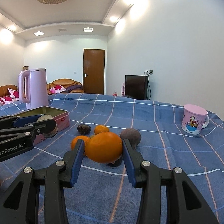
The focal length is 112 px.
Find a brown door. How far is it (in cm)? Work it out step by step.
Position in the image: (93, 71)
Endpoints: (82, 71), (104, 71)
Size in the image = 104 − 82 = 22 px
Actual size ≈ 87.6 cm
Depth = focal length × actual size / size in the image = 112 × 87.6 / 22 = 446.0 cm
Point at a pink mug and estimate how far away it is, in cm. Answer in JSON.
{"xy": [194, 119], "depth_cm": 27.5}
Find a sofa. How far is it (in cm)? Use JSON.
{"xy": [64, 84], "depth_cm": 377.9}
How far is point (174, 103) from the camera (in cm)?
116.7
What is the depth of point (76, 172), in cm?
7.4
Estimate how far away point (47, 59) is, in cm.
371.1
